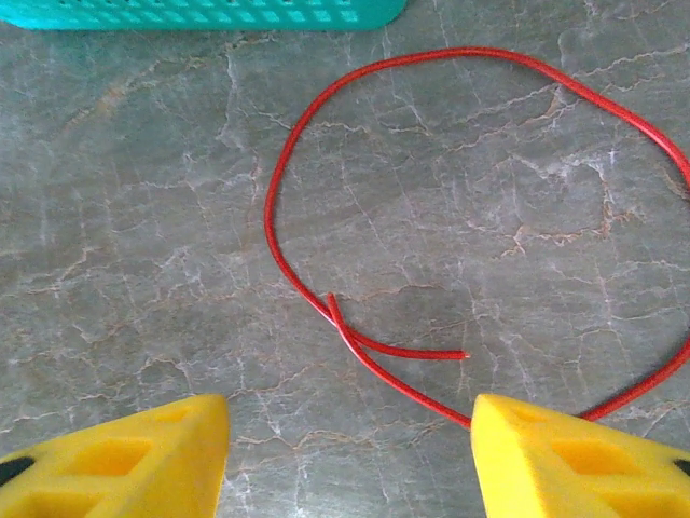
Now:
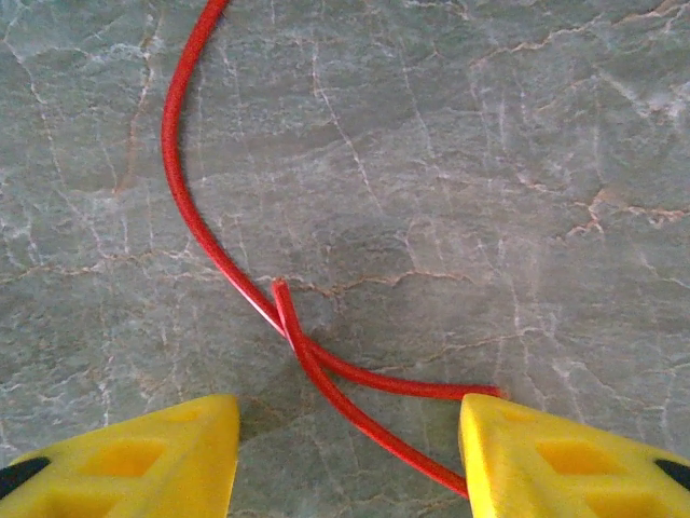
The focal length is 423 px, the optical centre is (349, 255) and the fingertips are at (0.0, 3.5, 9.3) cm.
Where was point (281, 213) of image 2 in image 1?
[330, 256]
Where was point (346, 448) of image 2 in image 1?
[375, 392]
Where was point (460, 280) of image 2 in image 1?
[437, 287]
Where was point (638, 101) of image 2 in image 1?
[540, 170]
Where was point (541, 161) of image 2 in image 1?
[480, 212]
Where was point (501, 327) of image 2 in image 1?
[464, 315]
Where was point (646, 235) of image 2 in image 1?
[554, 251]
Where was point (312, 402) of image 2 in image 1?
[354, 365]
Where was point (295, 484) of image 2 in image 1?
[347, 414]
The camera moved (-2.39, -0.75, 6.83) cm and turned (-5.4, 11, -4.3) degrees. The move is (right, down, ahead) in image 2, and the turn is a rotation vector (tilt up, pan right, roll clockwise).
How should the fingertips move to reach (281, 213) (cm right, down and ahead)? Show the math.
In image 1: (330, 256)
Lens distortion: small
Without the rotation = (330, 256) rotated by (5.4, -11, 4.3) degrees = (248, 211)
Disparity in x = 248 - 281 = -33 px
Pixels from centre = 248 - 349 = -101 px
Depth = (focal length * move right - pixels from centre * move ahead) / disparity = (423 * (-2.39) - (-101) * 6.83) / (-33) = (-1010.97 - (-689.83)) / (-33) = -321.14 / (-33) = 9.7 cm
Right of the camera = (x - centre x) * depth / focal length = (281 - 349) * 9.7 / 423 = -1.6 cm
Down from the camera = (y - centre y) * depth / focal length = (213 - 255) * 9.7 / 423 = -1.0 cm
From the fingertips = (right, down, depth) - fingertips = (-1.6, -1.0, 9.7) - (0.0, 3.5, 9.3) = (-1.6, -4.5, 0.4) cm
Between the fingers? no
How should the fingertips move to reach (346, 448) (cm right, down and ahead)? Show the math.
In image 1: (375, 392)
Lens distortion: small
Without the rotation = (375, 392) rotated by (5.4, -11, 4.3) degrees = (285, 349)
Disparity in y = 349 - 448 = -99 px
Pixels from centre = 349 - 255 = 94 px
Depth = (focal length * move down - pixels from centre * move ahead) / disparity = (423 * (-0.75) - 94 * 6.83) / (-99) = (-317.25 - 642.02) / (-99) = -959.27 / (-99) = 9.7 cm
Right of the camera = (x - centre x) * depth / focal length = (346 - 349) * 9.7 / 423 = -0.1 cm
Down from the camera = (y - centre y) * depth / focal length = (448 - 255) * 9.7 / 423 = 4.4 cm
From the fingertips = (right, down, depth) - fingertips = (-0.1, 4.4, 9.7) - (0.0, 3.5, 9.3) = (-0.1, 0.9, 0.4) cm
Between the fingers? yes
